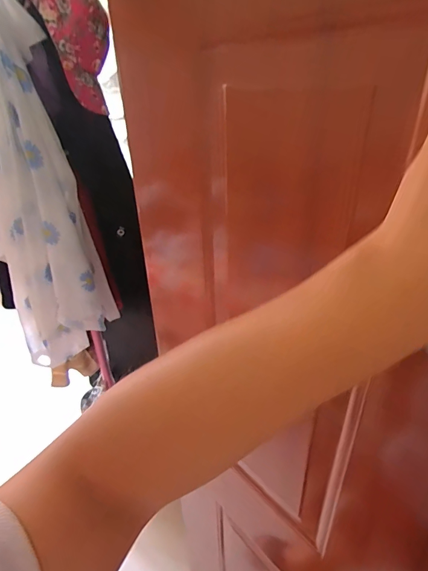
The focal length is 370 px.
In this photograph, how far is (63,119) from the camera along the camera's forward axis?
0.781 m

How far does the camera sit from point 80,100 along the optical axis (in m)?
0.770

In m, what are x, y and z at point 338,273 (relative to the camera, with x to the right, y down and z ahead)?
(0.067, -0.007, 0.206)

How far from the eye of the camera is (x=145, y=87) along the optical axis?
42.8 cm

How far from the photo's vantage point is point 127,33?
0.391 m

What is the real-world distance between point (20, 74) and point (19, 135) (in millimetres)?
107

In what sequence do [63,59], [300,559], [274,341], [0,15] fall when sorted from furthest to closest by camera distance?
1. [300,559]
2. [63,59]
3. [0,15]
4. [274,341]

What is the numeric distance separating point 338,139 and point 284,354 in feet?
0.489

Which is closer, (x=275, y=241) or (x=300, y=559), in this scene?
(x=275, y=241)

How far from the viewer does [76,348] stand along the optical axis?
97.3cm

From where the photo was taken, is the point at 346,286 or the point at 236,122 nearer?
the point at 346,286

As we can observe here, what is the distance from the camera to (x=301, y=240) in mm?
299

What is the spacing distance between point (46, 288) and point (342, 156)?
755 mm

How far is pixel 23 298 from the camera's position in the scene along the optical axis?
33.60 inches

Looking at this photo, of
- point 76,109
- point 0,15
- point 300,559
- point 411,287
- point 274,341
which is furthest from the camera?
point 300,559

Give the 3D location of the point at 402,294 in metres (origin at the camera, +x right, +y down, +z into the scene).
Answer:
(0.092, 0.004, 0.191)

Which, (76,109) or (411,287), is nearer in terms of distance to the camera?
(411,287)

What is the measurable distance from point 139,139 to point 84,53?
17.92 inches

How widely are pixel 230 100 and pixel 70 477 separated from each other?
31.0cm

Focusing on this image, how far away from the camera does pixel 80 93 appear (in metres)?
0.761

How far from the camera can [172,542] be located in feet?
3.854

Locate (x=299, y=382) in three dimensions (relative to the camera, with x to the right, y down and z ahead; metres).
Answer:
(0.049, 0.056, 0.216)

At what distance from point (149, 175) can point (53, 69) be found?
1.611ft
